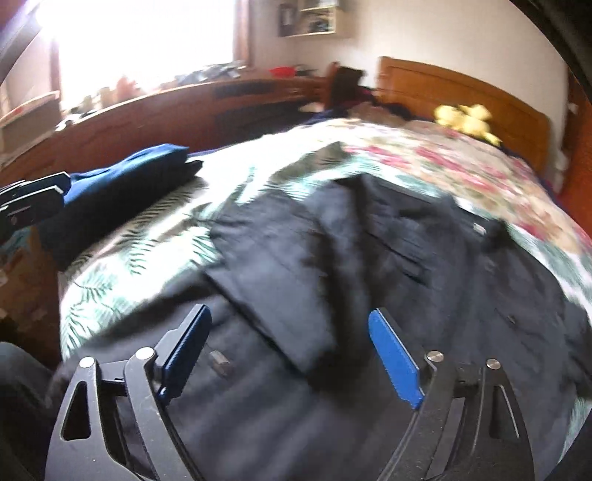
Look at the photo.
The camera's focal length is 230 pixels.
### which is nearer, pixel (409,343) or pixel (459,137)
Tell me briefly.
pixel (409,343)

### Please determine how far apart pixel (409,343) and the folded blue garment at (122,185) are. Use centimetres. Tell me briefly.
The distance is about 42.7 cm.

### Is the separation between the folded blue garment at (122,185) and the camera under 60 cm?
Yes

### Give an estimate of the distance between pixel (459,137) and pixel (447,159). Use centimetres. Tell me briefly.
roughly 52.6 cm

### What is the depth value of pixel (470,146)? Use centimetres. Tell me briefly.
It's about 88.0 cm away.

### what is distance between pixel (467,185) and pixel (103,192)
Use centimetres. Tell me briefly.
Looks like 87.2 cm.

